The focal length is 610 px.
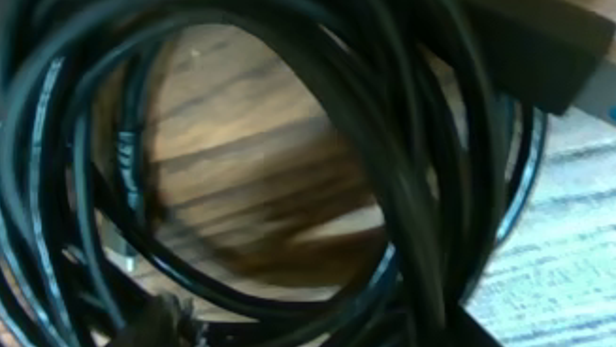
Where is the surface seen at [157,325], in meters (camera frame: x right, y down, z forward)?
(-0.020, 0.020, 0.083)

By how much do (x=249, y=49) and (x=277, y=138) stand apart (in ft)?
0.07

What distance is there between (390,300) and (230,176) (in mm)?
47

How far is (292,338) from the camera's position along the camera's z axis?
0.12 metres

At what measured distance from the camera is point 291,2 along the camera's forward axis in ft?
0.29

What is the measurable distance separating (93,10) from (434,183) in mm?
62

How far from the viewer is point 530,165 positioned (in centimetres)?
10.7

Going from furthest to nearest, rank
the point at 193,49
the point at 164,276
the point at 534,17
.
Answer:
the point at 164,276 > the point at 193,49 > the point at 534,17

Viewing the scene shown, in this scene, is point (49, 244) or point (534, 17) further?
point (49, 244)

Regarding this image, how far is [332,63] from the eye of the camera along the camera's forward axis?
3.56 inches

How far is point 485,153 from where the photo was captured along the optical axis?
0.313 feet

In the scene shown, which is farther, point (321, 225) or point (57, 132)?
point (321, 225)

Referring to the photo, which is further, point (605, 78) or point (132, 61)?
point (132, 61)

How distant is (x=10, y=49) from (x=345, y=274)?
84mm

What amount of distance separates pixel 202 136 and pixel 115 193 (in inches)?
0.95

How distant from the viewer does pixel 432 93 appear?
0.10 metres

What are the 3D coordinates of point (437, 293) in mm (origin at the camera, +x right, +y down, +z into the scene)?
(18, 17, 87)

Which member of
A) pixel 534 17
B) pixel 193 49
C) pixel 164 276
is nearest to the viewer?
pixel 534 17

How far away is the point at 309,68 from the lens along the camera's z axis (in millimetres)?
91

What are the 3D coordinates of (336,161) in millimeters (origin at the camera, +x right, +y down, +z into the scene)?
(6, -3, 130)

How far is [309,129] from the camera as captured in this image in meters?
0.13

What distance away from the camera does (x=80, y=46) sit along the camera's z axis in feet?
0.35
